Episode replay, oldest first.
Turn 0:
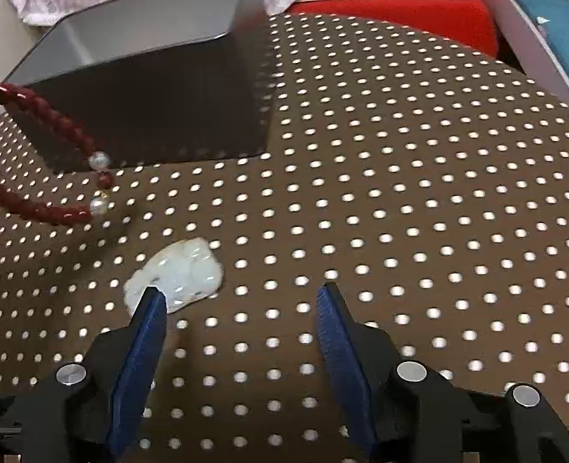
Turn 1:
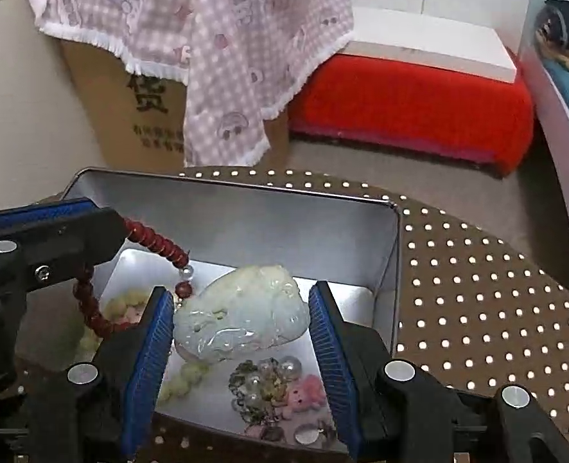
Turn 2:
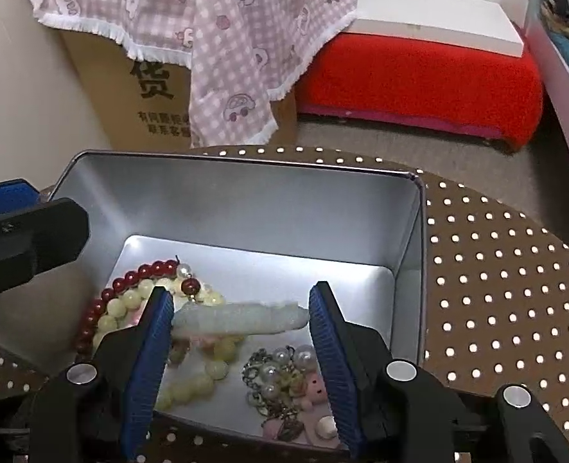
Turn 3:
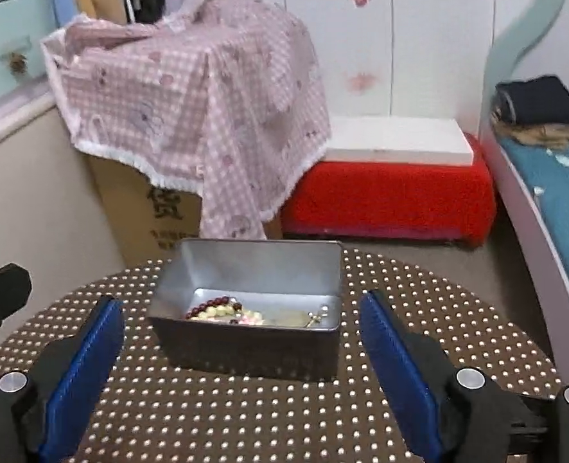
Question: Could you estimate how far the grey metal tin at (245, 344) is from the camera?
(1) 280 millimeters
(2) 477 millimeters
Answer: 1

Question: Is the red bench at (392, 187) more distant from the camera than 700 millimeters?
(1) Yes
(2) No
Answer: 1

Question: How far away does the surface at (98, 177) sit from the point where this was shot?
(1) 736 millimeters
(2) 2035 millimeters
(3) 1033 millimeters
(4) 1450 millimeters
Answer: 3

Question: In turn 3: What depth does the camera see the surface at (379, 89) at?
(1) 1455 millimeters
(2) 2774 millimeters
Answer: 1

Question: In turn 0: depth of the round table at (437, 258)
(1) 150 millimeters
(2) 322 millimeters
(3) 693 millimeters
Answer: 1

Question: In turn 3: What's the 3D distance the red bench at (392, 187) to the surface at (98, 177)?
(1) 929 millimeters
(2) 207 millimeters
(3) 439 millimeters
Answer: 1

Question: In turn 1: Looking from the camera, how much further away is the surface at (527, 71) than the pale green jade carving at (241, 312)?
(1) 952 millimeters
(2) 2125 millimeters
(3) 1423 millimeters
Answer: 1

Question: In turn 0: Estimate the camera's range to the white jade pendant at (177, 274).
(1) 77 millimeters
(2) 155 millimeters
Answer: 2

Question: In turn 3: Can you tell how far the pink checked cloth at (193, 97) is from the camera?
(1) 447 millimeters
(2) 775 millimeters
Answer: 2

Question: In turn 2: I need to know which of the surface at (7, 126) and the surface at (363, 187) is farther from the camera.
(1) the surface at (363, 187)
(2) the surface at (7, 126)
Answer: 2

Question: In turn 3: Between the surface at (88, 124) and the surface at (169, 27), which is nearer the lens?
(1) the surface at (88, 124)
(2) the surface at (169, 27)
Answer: 1

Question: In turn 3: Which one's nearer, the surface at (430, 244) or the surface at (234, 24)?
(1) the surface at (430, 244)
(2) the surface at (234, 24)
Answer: 2

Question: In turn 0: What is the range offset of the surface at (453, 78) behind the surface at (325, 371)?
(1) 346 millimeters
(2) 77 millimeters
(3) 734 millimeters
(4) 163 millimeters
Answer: 2

